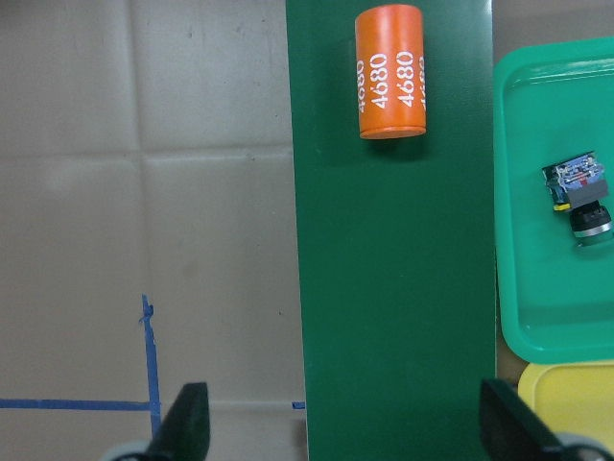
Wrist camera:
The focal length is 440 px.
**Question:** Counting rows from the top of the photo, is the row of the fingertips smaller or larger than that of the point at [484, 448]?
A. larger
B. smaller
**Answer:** B

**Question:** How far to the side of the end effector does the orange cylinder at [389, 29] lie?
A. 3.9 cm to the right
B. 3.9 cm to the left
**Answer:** A

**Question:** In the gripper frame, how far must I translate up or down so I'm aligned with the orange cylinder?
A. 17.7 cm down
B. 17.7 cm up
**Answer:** B

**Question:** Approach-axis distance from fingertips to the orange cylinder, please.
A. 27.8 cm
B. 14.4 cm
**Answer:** B

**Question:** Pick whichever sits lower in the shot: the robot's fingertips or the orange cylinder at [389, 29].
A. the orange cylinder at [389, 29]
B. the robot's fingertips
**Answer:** B

